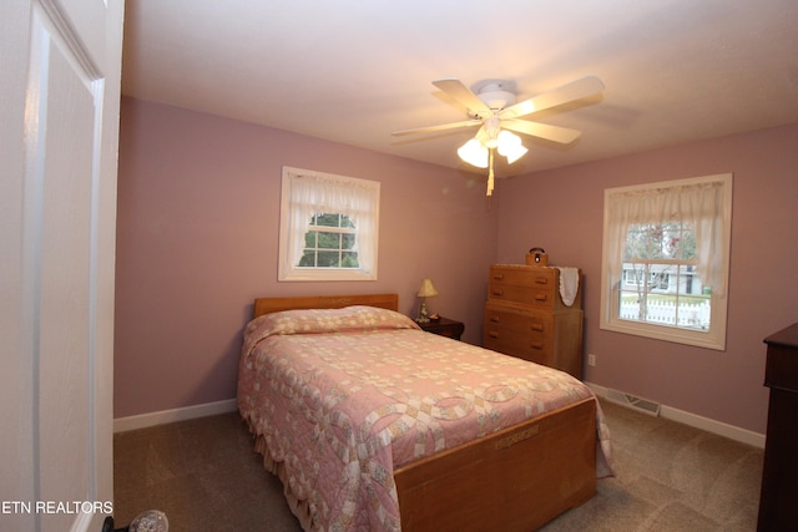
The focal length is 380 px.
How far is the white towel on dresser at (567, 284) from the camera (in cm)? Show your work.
Edges: (567, 267), (570, 306)
Real size ≈ 39.7 cm
Size in pixels = √((570 − 567)² + (306 − 267)²) = 39 px
Depth = focal length × real size / size in pixels = 380 × 39.7 / 39 = 386.8 cm
